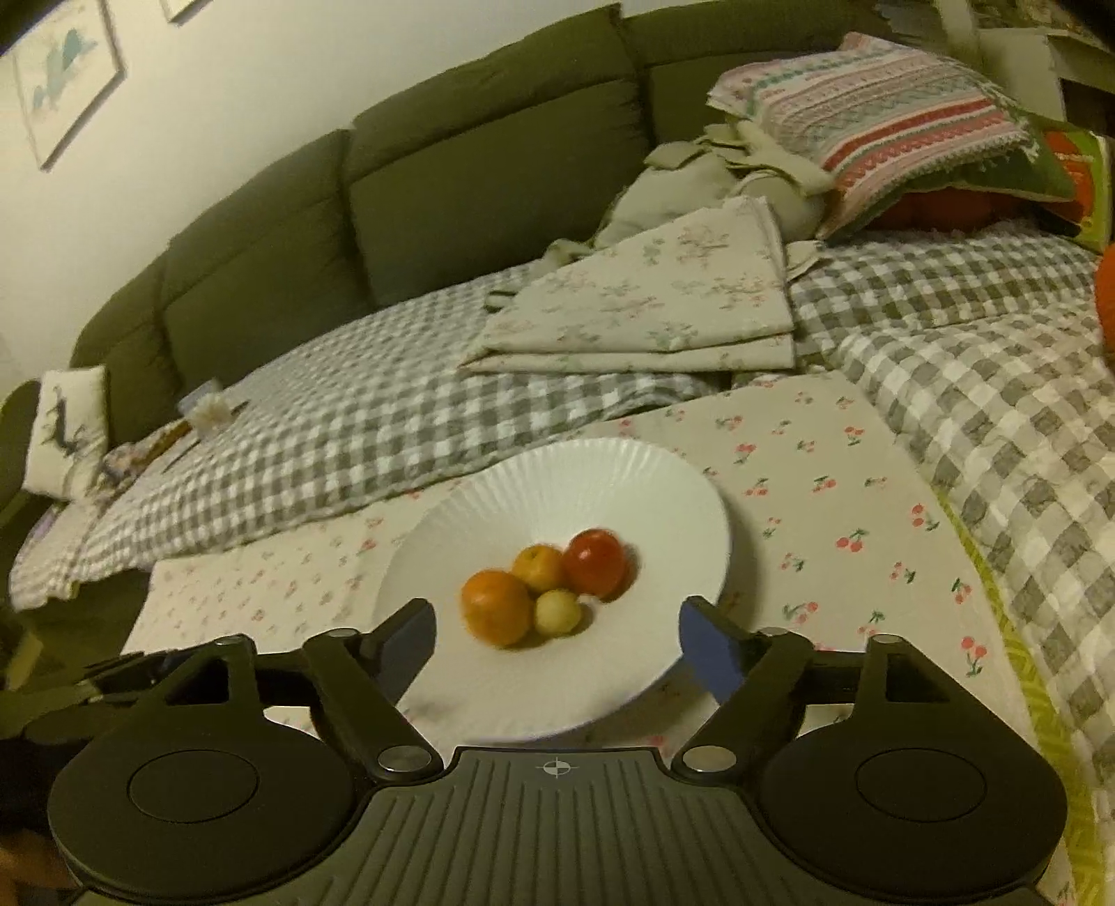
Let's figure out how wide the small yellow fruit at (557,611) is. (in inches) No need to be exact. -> 1 in
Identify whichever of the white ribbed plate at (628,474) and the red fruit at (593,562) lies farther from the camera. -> The white ribbed plate
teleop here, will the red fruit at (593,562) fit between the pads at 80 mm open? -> Yes
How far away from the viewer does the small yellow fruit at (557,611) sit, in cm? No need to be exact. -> 27 cm
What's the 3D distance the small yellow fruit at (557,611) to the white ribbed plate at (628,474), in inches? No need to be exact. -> 4 in
